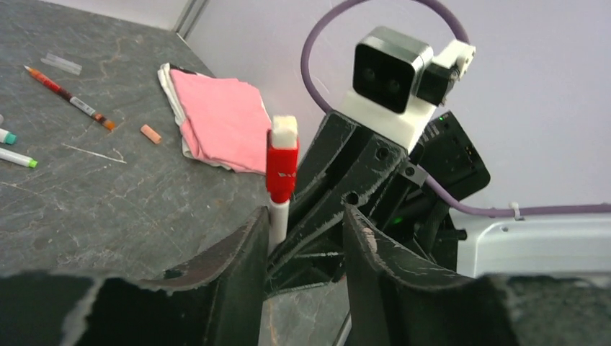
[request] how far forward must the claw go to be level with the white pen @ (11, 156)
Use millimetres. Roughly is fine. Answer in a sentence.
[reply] For the fingertips to be even with the white pen @ (11, 156), the arm must advance 131 millimeters.
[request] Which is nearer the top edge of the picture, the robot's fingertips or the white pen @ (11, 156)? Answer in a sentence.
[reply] The white pen @ (11, 156) is closer to the top edge than the robot's fingertips.
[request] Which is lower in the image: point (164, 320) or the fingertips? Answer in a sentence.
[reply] In the image, point (164, 320) appears lower than the fingertips.
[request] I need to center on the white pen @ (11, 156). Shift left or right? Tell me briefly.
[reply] The white pen @ (11, 156) is positioned to the gripper's left.
